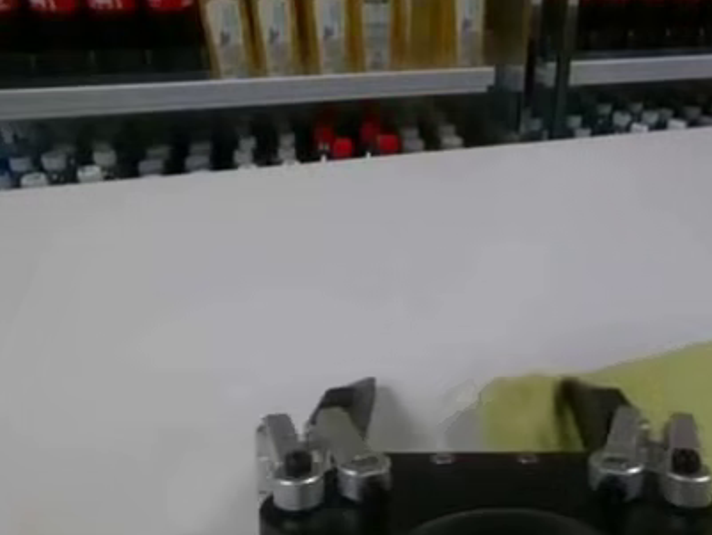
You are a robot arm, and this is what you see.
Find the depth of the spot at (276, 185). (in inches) 15.6 inches
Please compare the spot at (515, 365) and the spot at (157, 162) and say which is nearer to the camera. the spot at (515, 365)
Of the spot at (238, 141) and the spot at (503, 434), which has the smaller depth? the spot at (503, 434)
